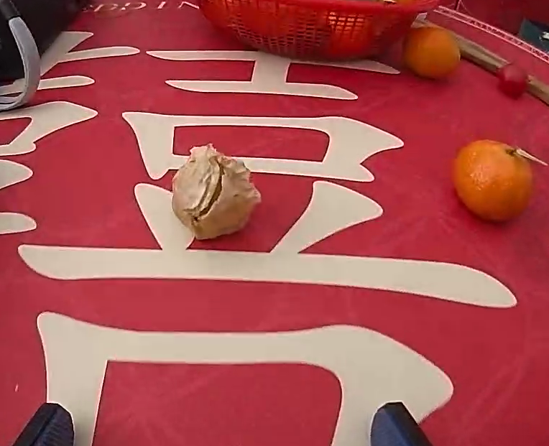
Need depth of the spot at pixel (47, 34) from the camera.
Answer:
Maybe 24.5 cm.
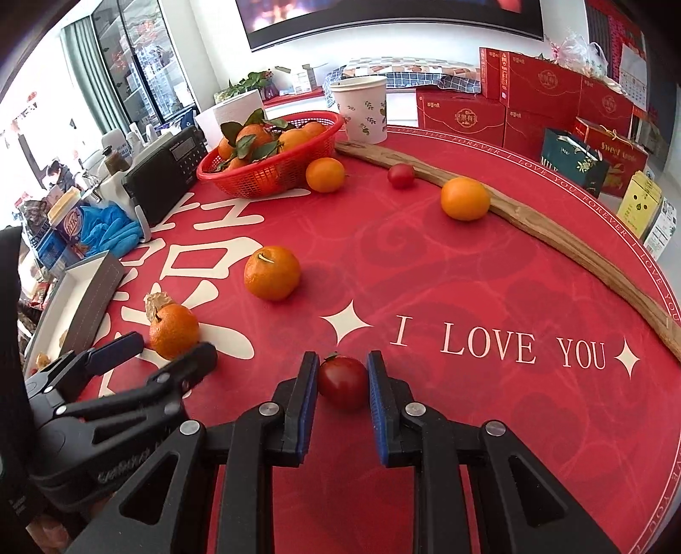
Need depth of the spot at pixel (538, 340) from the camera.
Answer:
Maybe 11.4 cm.
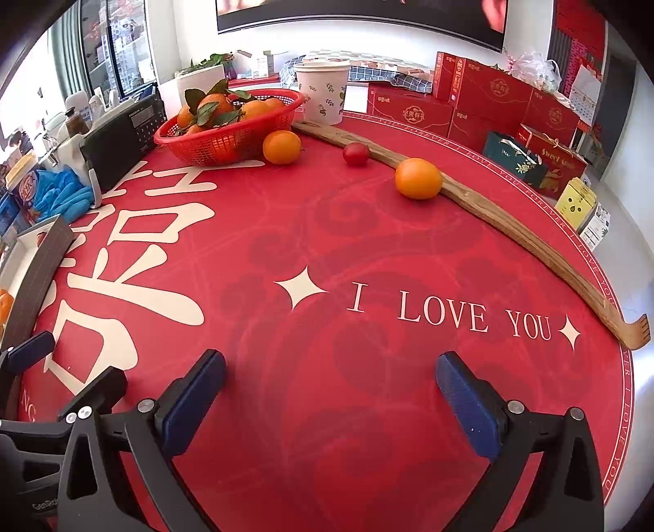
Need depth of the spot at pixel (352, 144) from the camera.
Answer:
Maybe 20.1 cm.
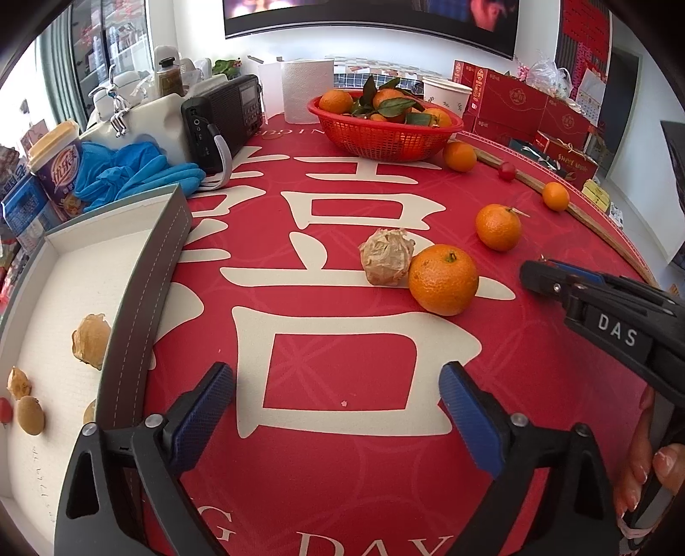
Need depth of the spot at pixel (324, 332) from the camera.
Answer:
Maybe 12.8 cm.
